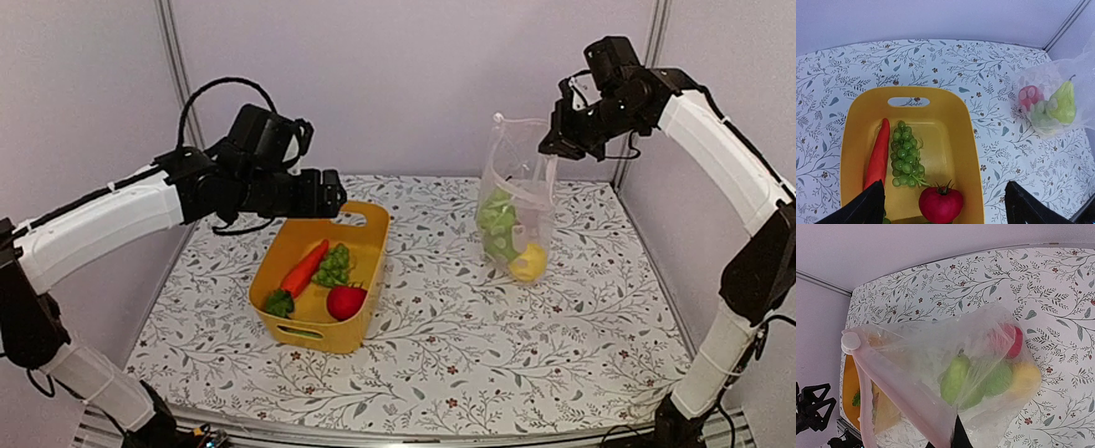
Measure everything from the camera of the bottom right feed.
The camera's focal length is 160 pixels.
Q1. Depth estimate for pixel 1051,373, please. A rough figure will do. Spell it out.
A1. twenty-nine centimetres

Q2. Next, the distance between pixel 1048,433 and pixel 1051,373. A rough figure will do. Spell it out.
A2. fourteen centimetres

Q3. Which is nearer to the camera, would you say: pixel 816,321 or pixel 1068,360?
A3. pixel 1068,360

